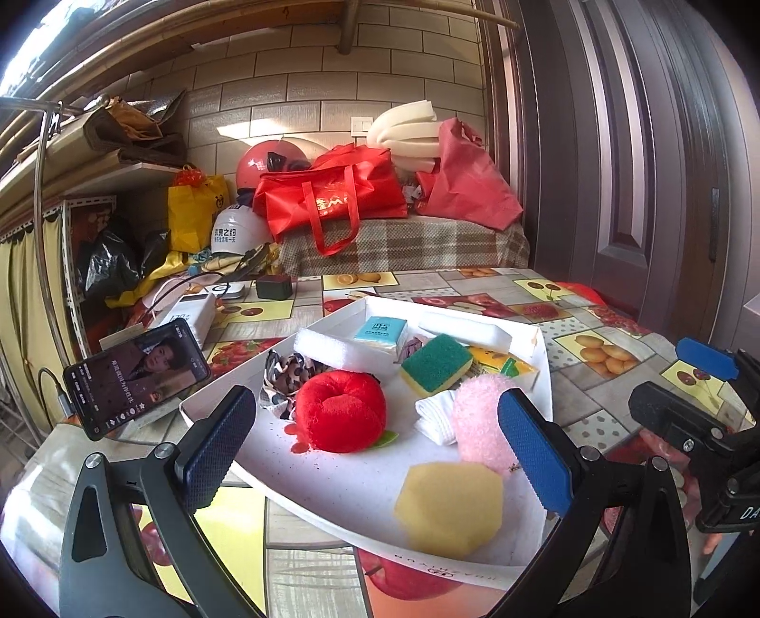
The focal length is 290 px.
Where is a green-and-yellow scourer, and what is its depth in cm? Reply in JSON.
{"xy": [435, 363], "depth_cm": 25.7}
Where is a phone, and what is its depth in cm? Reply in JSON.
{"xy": [136, 374], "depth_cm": 20.8}
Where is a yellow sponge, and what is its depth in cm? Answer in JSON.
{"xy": [448, 508], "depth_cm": 12.7}
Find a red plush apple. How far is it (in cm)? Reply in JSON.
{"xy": [339, 410], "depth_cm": 18.5}
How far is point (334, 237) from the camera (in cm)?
75.2
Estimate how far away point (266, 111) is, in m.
0.878
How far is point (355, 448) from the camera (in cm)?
18.9
